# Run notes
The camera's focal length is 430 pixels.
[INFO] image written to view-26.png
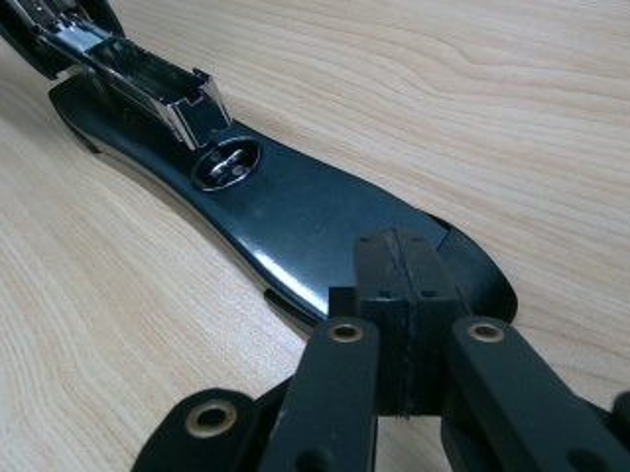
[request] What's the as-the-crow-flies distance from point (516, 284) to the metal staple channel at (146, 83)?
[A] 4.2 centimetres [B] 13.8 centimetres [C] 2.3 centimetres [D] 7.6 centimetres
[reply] B
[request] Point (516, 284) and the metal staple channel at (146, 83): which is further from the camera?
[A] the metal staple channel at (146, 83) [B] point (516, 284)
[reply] A
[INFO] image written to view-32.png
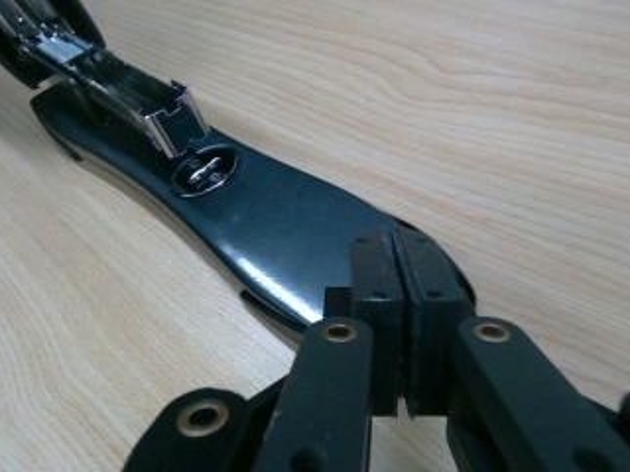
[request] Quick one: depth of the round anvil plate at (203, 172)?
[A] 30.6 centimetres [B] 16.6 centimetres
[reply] B
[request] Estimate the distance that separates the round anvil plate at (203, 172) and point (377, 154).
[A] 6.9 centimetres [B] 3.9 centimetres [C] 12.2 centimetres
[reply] A
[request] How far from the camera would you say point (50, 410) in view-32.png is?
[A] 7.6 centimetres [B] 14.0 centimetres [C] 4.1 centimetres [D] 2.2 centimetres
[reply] B
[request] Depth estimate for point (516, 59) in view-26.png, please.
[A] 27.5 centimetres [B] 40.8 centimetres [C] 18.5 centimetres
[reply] C
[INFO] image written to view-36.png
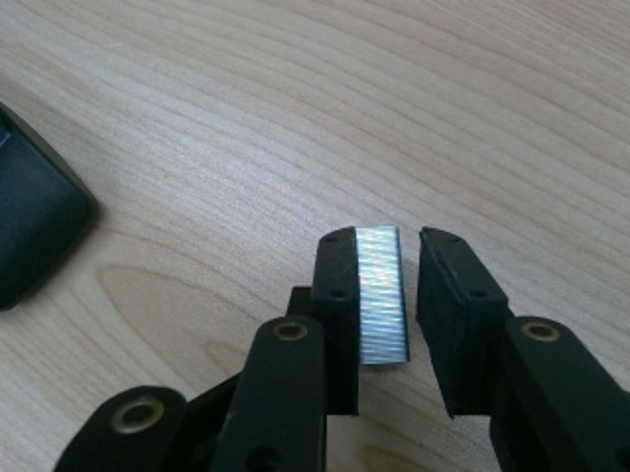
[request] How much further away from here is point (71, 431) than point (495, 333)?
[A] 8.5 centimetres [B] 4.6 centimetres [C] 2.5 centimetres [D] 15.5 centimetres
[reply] B
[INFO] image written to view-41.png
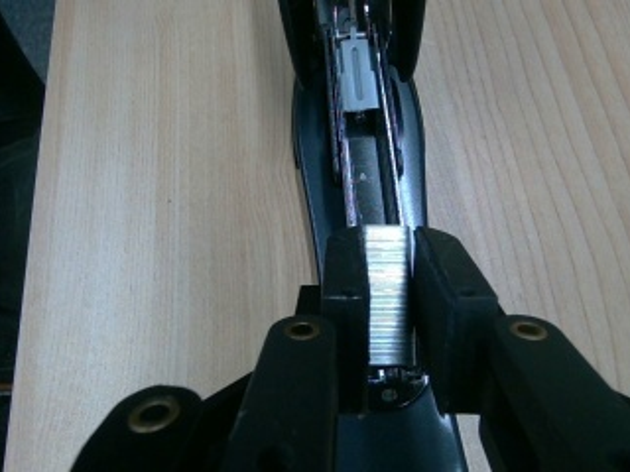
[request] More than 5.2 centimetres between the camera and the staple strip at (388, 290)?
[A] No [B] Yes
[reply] B
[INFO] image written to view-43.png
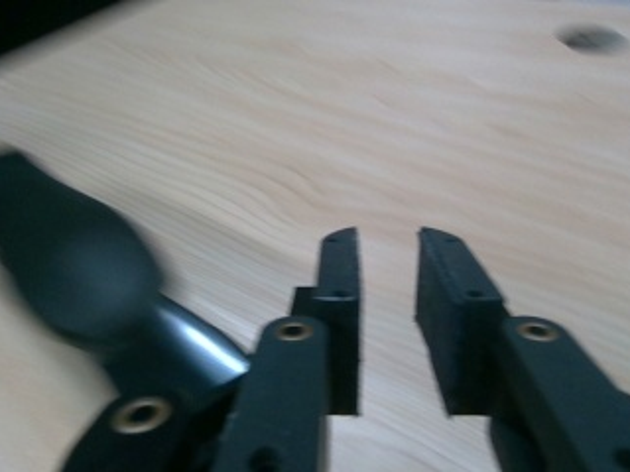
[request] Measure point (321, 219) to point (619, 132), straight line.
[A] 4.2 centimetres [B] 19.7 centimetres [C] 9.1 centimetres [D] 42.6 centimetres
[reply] B
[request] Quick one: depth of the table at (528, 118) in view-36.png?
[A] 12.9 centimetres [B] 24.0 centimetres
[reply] A
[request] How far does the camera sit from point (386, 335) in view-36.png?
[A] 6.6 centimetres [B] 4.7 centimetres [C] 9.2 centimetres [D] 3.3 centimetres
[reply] C
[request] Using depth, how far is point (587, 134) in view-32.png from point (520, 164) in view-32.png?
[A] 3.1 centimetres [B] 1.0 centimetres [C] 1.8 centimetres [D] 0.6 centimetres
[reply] A
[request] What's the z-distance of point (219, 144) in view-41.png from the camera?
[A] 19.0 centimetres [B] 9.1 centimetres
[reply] A
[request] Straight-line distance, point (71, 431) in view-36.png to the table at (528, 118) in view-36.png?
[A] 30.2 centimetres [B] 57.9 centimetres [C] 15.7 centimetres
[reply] C
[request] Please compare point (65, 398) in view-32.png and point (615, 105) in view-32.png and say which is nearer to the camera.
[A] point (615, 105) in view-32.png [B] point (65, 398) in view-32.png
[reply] B
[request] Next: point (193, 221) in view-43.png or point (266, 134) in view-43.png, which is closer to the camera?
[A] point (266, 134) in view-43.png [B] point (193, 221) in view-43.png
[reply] B
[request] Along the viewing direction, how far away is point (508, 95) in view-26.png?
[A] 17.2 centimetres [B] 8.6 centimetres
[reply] A
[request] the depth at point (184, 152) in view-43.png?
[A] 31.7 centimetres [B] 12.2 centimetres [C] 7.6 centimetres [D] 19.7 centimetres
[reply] A
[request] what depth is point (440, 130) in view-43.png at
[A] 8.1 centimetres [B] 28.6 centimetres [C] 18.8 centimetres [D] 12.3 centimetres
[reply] B
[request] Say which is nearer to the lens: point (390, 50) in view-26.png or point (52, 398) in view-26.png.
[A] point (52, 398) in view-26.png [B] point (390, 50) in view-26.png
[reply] A
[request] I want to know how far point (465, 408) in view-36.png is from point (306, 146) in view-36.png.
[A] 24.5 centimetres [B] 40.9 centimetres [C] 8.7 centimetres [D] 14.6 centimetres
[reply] C
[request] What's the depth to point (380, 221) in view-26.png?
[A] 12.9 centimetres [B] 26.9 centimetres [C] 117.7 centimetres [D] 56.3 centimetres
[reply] A
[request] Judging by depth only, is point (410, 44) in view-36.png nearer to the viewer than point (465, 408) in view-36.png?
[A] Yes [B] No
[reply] B
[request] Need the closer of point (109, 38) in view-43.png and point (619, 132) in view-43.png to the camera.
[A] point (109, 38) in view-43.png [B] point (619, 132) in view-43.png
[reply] B
